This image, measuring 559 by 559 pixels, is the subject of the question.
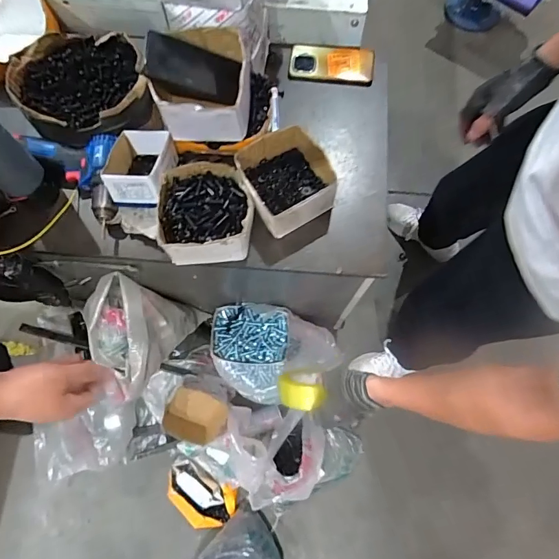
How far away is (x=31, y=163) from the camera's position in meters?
0.645

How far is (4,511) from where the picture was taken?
3.525ft

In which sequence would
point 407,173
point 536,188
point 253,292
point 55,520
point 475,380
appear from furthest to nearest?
point 407,173, point 55,520, point 253,292, point 536,188, point 475,380

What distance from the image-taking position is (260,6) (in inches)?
29.92

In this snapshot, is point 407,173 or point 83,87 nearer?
point 83,87

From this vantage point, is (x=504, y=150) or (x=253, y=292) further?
(x=253, y=292)

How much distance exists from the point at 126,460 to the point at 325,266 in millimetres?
824

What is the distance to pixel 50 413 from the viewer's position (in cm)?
49.8

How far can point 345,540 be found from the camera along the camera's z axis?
1.164 metres

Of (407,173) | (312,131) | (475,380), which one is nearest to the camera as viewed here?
(475,380)

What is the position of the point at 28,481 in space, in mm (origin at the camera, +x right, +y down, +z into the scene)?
(-683, 549, 1096)

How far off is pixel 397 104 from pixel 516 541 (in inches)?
64.57

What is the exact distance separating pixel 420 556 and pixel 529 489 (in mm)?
383

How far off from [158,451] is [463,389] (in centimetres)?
98.6

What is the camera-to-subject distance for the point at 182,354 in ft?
3.767

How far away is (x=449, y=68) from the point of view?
5.525 feet

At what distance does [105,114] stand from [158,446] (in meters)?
0.910

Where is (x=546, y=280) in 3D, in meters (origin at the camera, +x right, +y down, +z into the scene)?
(0.338, 0.001, 0.510)

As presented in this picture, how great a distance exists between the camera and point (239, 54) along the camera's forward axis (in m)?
0.656

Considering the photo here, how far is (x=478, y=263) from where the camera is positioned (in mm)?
743

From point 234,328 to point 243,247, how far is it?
0.332 m

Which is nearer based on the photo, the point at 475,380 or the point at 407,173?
the point at 475,380

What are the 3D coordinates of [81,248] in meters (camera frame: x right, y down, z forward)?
(-0.393, -0.061, 0.797)
